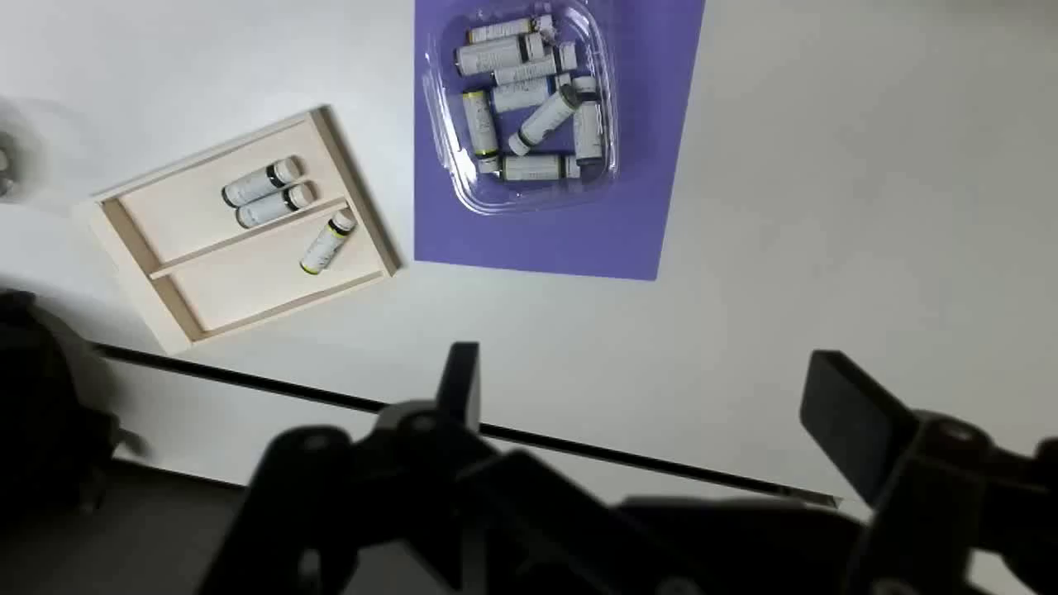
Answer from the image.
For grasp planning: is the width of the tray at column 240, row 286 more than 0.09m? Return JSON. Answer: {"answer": true}
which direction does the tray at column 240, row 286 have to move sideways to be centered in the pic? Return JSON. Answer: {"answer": "right"}
